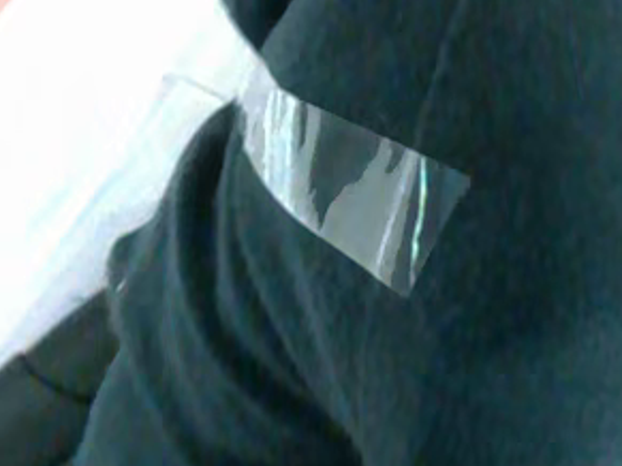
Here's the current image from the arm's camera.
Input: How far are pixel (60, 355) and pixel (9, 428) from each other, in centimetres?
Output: 2.3 cm
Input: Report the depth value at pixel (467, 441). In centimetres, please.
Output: 6.4 cm
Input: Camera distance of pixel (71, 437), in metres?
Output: 0.205 m
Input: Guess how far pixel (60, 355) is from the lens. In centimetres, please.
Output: 20.5 cm
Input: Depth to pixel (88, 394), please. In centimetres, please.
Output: 20.2 cm
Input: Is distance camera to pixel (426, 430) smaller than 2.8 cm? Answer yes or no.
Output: no
